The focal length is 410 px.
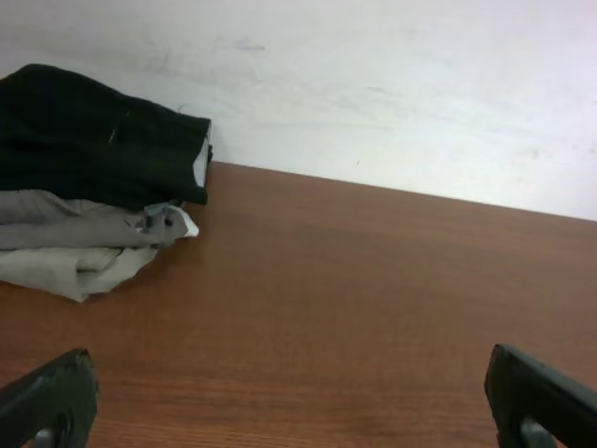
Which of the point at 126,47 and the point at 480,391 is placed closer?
the point at 480,391

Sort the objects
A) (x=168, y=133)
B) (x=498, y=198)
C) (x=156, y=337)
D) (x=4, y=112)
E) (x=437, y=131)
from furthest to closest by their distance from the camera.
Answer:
(x=498, y=198) > (x=437, y=131) > (x=168, y=133) > (x=4, y=112) > (x=156, y=337)

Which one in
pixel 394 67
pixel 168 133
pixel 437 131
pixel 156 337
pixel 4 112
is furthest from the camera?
pixel 437 131

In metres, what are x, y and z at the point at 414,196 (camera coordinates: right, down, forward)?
(0.183, -0.044, 0.638)

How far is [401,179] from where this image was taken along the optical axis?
638mm

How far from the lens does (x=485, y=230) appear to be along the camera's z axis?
57.6cm

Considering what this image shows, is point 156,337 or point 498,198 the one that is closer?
point 156,337

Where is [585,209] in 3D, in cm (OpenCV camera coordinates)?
(48.1, -2.4, 67.5)

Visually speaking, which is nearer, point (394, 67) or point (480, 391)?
point (480, 391)

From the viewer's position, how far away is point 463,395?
31.6 centimetres

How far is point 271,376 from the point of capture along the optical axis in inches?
11.70

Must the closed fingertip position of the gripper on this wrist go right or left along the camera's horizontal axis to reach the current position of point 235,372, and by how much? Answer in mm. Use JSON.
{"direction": "left", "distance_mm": 44}

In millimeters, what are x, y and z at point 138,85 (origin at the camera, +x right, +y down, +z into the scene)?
(-221, -192, 554)

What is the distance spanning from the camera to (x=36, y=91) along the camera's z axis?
464mm

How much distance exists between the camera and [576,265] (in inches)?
21.20

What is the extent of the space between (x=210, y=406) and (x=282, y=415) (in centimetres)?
4.9

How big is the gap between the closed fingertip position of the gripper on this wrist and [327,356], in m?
0.241

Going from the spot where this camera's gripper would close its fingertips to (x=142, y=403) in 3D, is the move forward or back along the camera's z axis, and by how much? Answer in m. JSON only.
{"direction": "forward", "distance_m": 0.165}

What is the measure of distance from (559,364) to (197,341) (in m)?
0.323

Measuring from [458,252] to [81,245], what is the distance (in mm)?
422

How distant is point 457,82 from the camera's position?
0.565 meters

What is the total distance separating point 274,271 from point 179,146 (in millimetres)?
200

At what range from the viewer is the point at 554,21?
1.734ft

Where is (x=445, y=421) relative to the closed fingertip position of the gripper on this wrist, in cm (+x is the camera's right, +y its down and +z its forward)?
(10.9, 10.9, 19.7)

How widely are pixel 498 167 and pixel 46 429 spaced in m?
0.673

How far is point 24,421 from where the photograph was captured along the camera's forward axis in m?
0.070

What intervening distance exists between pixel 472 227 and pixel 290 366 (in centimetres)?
38.6
